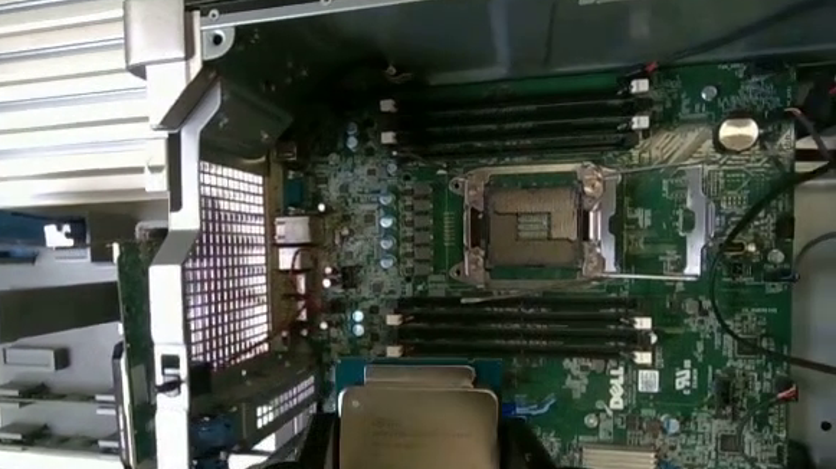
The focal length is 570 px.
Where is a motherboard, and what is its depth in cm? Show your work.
Pixel: (534, 226)
Endpoints: (323, 290), (789, 290)
Apparent size = 789 − 323 = 466 px
Physical size ≈ 28.0 cm
Depth = focal length × physical size ÷ apparent size = 570 × 28.0 ÷ 466 = 34.2 cm
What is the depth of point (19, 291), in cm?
32.9
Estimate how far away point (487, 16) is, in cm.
24.3
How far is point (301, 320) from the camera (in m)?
0.38
